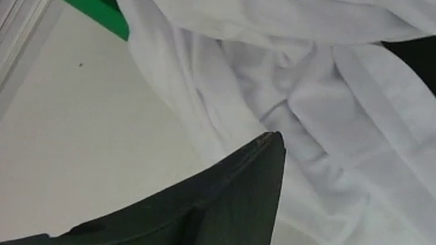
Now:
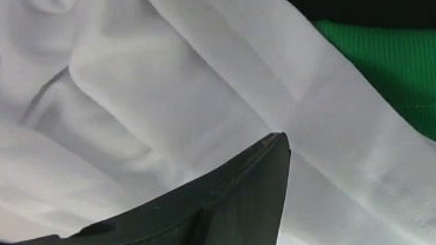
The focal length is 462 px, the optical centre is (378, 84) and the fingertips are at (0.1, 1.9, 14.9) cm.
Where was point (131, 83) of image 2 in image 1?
[324, 114]
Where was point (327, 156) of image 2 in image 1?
[433, 180]
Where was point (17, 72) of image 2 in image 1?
[268, 95]
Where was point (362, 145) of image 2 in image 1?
out of view
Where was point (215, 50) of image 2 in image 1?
[371, 104]
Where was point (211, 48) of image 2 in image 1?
[369, 103]
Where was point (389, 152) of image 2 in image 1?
out of view
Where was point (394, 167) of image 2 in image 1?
out of view
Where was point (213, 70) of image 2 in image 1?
[369, 116]
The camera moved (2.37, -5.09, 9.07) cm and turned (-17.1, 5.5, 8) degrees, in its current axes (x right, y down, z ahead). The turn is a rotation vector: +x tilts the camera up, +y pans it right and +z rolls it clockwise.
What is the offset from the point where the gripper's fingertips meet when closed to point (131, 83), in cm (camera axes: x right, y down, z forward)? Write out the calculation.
Match in image 1: (324, 114)
Lens distortion: small
With the camera's turn undone = (324, 114) rotated by (17.1, -5.5, -8) degrees = (271, -15)
Shift in x = 271 - 131 = 140 px
Pixels from centre = 271 - 378 = -107 px
Depth = (focal length · move right - pixels from centre · move ahead) / shift = (462 · 2.37 - (-107) · 9.07) / 140 = (1094.94 - (-970.49)) / 140 = 2065.43 / 140 = 14.8 cm
Right of the camera = (x - centre x) · depth / focal length = (131 - 378) · 14.8 / 462 = -7.9 cm
Down from the camera = (y - centre y) · depth / focal length = (83 - 84) · 14.8 / 462 = 0.0 cm
From the fingertips = (right, down, depth) - fingertips = (-7.9, 0.0, 14.8) - (0.1, 1.9, 14.9) = (-8.0, -1.9, -0.1) cm
Between the fingers? no
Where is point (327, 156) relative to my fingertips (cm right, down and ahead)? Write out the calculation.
Match in image 1: (433, 180)
Lens distortion: small
With the camera's turn undone = (433, 180) rotated by (17.1, -5.5, -8) degrees = (391, 35)
Shift in y = 35 - 156 = -121 px
Pixels from centre = 35 - 84 = -49 px
Depth = (focal length · move down - pixels from centre · move ahead) / shift = (462 · (-5.09) - (-49) · 9.07) / (-121) = (-2351.58 - (-444.43)) / (-121) = -1907.15 / (-121) = 15.8 cm
Right of the camera = (x - centre x) · depth / focal length = (327 - 378) · 15.8 / 462 = -1.7 cm
Down from the camera = (y - centre y) · depth / focal length = (156 - 84) · 15.8 / 462 = 2.5 cm
From the fingertips = (right, down, depth) - fingertips = (-1.7, 2.5, 15.8) - (0.1, 1.9, 14.9) = (-1.8, 0.6, 0.9) cm
Between the fingers? yes
